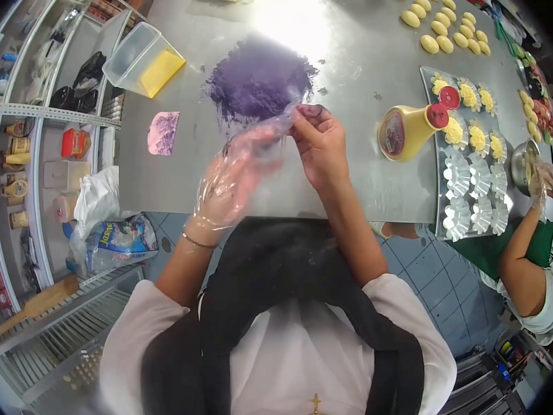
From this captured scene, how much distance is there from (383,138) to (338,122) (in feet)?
0.586

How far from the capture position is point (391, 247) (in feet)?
4.308

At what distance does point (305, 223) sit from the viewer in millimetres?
443

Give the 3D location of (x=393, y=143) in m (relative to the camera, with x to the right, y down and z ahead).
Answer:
(0.223, -0.123, 0.348)

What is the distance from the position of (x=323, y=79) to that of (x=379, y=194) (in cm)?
28.8

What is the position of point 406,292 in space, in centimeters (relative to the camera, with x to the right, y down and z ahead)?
(21.4, 13.5, 27.9)

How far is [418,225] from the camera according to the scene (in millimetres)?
905

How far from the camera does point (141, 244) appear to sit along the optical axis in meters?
1.370

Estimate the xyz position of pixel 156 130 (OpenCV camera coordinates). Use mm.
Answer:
(-314, -208, 471)

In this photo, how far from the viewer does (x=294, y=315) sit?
0.666 feet

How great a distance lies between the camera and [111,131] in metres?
1.178

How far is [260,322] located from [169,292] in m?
0.203

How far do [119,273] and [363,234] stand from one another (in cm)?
176.3

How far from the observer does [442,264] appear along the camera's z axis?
51.66 inches

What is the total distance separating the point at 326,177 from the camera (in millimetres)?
269

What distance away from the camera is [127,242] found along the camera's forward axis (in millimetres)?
1221
